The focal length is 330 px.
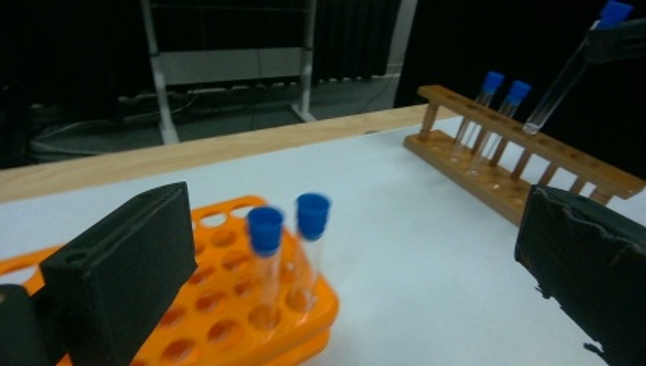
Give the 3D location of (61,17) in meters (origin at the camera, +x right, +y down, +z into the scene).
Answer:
(-1.006, -0.638, 1.263)

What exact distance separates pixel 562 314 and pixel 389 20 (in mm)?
2584

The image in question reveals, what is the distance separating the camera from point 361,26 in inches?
92.90

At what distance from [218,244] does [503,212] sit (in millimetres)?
295

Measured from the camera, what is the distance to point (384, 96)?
2.38 metres

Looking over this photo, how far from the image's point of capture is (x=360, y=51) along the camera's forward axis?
2.47 meters

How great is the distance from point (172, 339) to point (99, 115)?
65.13 inches

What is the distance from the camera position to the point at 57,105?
5.120 feet

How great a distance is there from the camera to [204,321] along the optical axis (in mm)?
174

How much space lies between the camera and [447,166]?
0.41m

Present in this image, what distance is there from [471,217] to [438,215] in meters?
0.04

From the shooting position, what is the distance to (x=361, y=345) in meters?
0.22

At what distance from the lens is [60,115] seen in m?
1.65

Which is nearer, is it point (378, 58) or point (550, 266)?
point (550, 266)

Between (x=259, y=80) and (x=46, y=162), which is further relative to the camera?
(x=259, y=80)

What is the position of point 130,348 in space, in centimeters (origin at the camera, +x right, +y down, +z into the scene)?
(-3.7, 3.2, 6.4)

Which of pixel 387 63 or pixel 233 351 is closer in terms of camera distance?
pixel 233 351

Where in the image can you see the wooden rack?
(524, 153)
